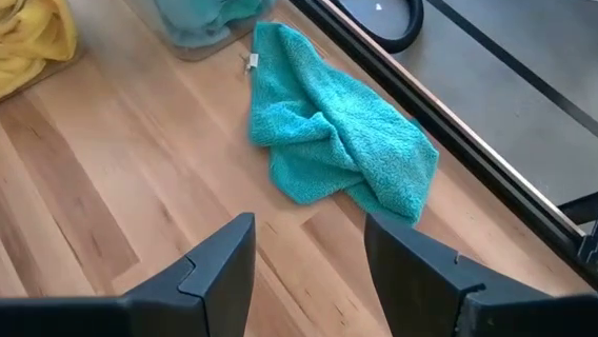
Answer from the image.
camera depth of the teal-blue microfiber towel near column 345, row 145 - 33.8 cm
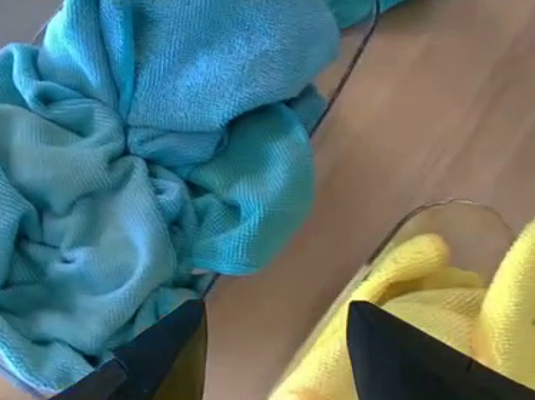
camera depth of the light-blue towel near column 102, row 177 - 22.8 cm
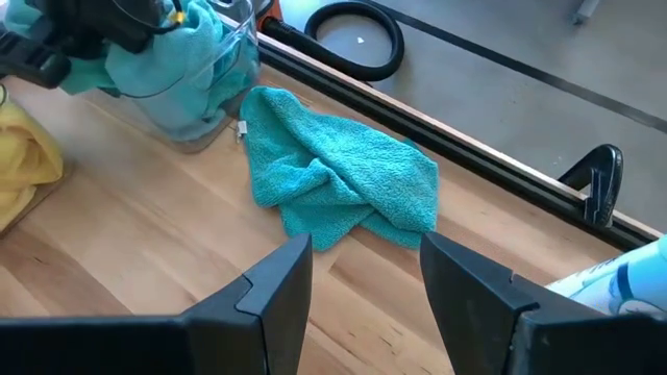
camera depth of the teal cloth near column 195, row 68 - 33.7 cm
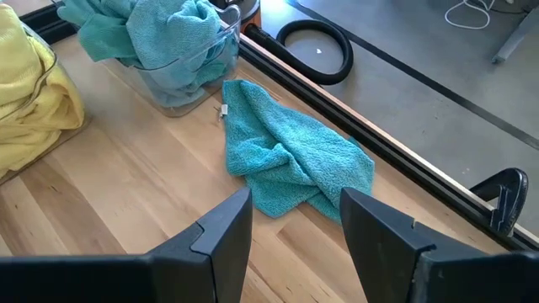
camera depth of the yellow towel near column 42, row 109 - 33.8 cm
